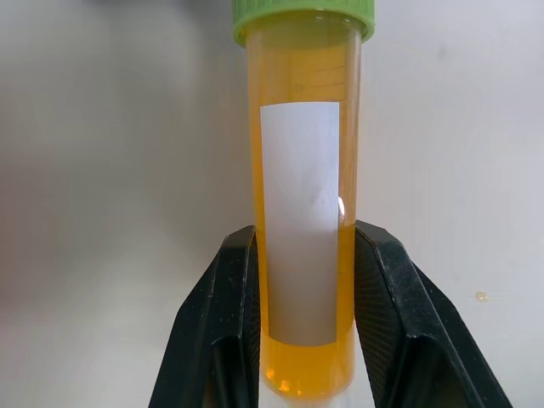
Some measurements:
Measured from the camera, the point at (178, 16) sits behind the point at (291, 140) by 3.7 centimeters.
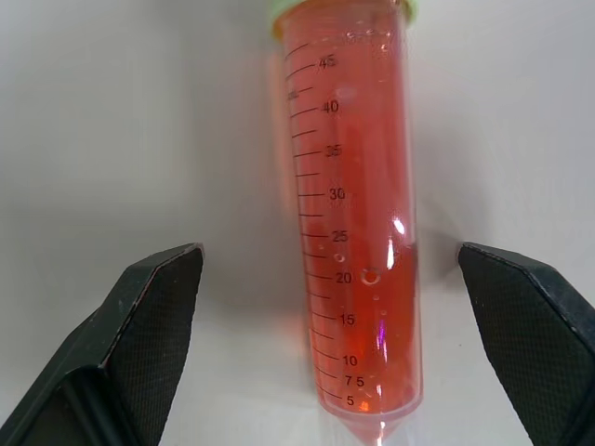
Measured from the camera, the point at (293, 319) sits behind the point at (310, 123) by 2.3 centimeters.
